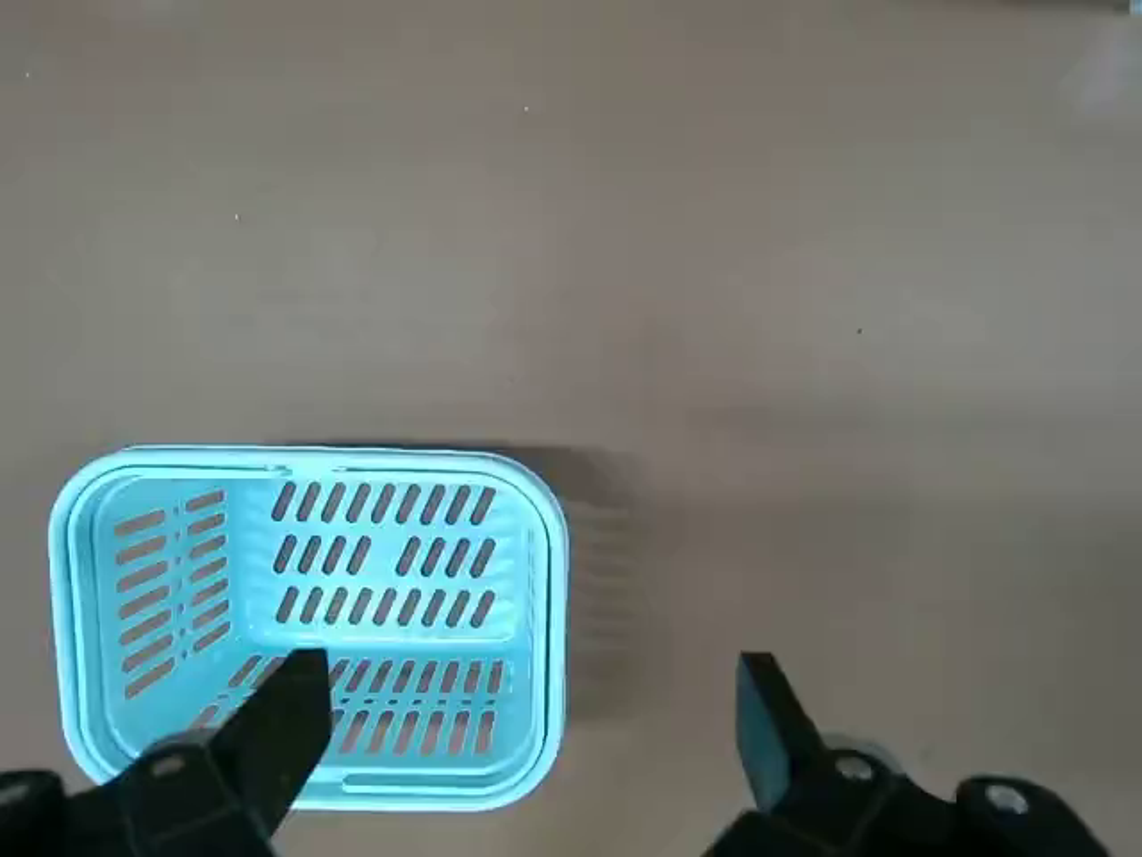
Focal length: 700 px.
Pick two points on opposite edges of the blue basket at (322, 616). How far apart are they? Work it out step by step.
True span ≈ 32.5 cm
Opposite edges: (54, 625), (568, 632)
Span in the image = √((568 − 54)² + (632 − 625)²) = 514 px
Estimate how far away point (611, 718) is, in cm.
63.1
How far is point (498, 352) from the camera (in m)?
0.59
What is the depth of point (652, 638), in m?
0.62
